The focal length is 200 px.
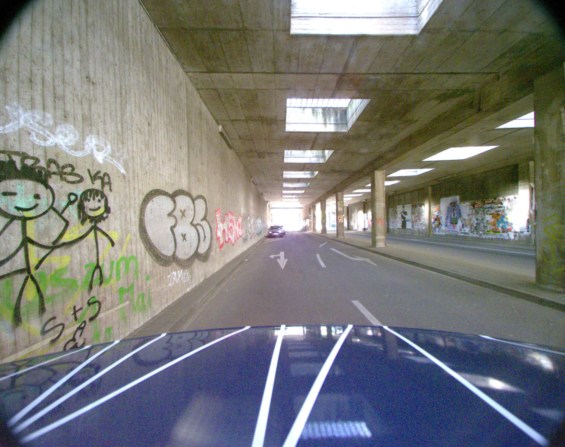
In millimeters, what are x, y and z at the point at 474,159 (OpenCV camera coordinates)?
(10445, -3598, 10830)

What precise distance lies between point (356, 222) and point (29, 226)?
122ft

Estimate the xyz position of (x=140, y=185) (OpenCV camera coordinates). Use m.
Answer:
(-2.18, -0.62, 3.03)

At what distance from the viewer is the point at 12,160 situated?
1.59 m

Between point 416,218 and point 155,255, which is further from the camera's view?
point 416,218

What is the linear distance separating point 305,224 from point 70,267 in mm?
40654

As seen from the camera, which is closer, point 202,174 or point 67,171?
point 67,171

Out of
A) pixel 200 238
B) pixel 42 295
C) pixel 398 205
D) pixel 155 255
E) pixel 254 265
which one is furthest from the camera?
pixel 398 205

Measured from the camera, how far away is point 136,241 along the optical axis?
114 inches

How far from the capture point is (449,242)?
1435cm

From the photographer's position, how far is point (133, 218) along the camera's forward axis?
114 inches

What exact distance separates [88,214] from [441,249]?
47.1 ft

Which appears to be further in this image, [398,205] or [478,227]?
[398,205]

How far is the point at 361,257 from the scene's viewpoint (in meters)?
9.02

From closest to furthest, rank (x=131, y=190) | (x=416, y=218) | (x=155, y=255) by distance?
(x=131, y=190)
(x=155, y=255)
(x=416, y=218)

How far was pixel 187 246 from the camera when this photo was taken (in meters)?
4.46

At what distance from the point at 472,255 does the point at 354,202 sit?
26.0m

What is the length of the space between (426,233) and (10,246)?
22.5 m

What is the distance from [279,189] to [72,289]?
17.8 metres

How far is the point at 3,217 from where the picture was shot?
153 cm

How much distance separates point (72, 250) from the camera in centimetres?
201

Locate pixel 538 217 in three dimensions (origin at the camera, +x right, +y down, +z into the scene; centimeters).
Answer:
(492, -16, 383)

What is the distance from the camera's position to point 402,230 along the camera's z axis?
22239mm
